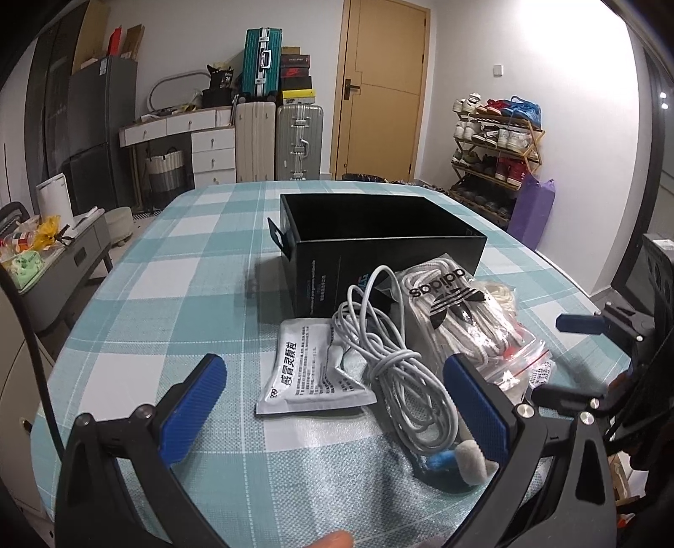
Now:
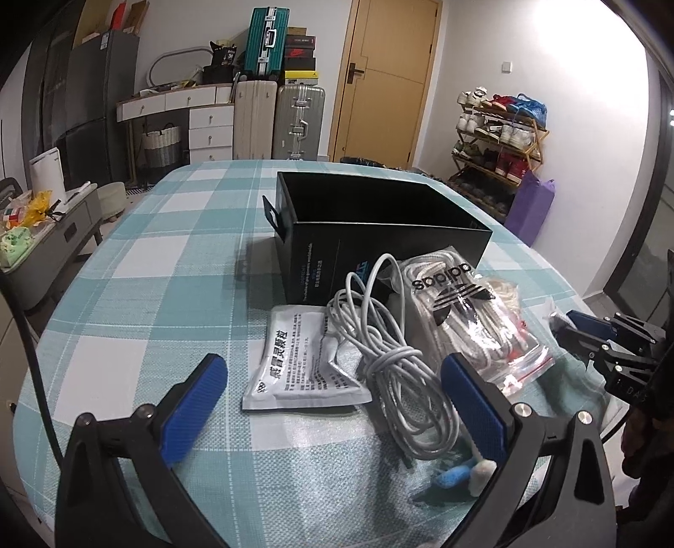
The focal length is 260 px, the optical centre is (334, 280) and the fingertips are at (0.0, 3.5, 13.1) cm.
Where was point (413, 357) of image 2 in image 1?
[412, 358]
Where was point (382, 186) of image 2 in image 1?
[382, 202]
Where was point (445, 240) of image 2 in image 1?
[441, 249]
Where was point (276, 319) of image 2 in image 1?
[286, 332]
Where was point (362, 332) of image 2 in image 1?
[362, 338]
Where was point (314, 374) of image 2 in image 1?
[322, 380]
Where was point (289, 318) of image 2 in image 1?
[297, 330]
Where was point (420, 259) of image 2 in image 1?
[416, 268]
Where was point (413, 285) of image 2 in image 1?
[410, 293]
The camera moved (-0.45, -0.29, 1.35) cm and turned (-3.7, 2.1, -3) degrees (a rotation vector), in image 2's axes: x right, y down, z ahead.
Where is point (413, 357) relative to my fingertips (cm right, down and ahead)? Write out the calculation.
Match in image 1: (412, 358)
Lens distortion: small
With the camera's turn undone = (412, 358) rotated by (3.7, -2.1, 3) degrees = (397, 343)
Parallax in x = 397 - 413 = -16 px
Pixels from centre = 397 - 334 = 63 px
Depth = (focal length * move right - pixels from centre * move ahead) / parallax = (260 * (-0.45) - 63 * 1.35) / (-16) = (-117 - 85.05) / (-16) = -202.05 / (-16) = 12.6 cm
Right of the camera: about 4.1 cm
Down from the camera: about 4.0 cm
From the fingertips = (right, down, depth) - fingertips = (4.1, 4.0, 12.6) - (0.0, 3.5, 13.1) = (4.1, 0.5, -0.5) cm
Between the fingers? maybe
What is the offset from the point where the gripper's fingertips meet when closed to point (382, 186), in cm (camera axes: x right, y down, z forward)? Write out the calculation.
Match in image 1: (382, 202)
Lens distortion: small
With the camera's turn undone = (382, 202) rotated by (3.7, -2.1, 3) degrees = (378, 186)
Parallax in x = 378 - 382 = -4 px, too small to triangulate
Depth: about 27.3 cm
Right of the camera: about 5.4 cm
Down from the camera: about -10.5 cm
From the fingertips = (right, down, depth) - fingertips = (5.4, -10.5, 27.3) - (0.0, 3.5, 13.1) = (5.4, -14.0, 14.2) cm
Between the fingers? no
